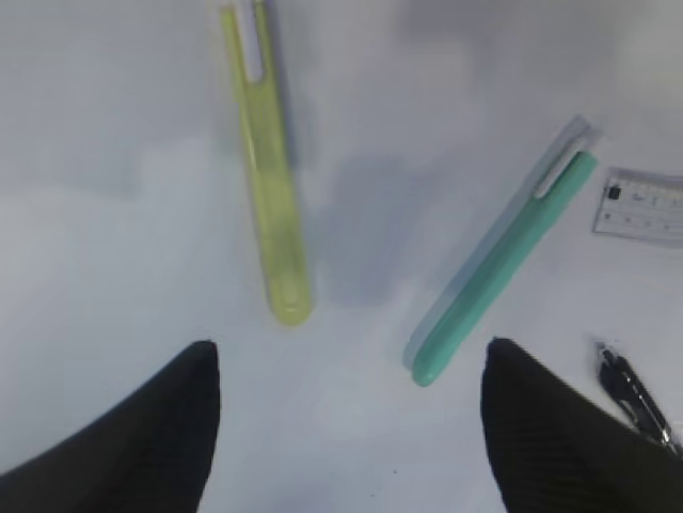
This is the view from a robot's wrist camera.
how long the teal cutter in real life
In cm, please. Answer in a sentence. Answer: The length of the teal cutter is about 11.8 cm.
How far should the jaws open to grab the teal cutter in cm? Answer in a sentence. Answer: The true width of the teal cutter is 1.3 cm.
What's the spatial distance between the teal cutter seen at (503, 267) and the yellow-green knife seen at (267, 182) in cm? Answer in a sentence. Answer: A straight line from the teal cutter to the yellow-green knife would be 10.3 cm long.
